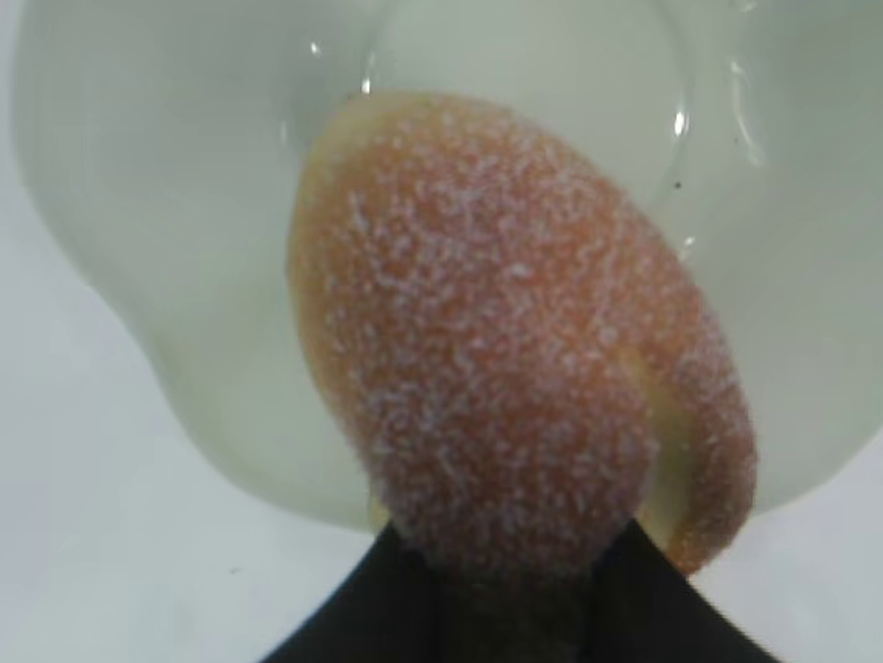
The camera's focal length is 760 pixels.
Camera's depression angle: 77 degrees
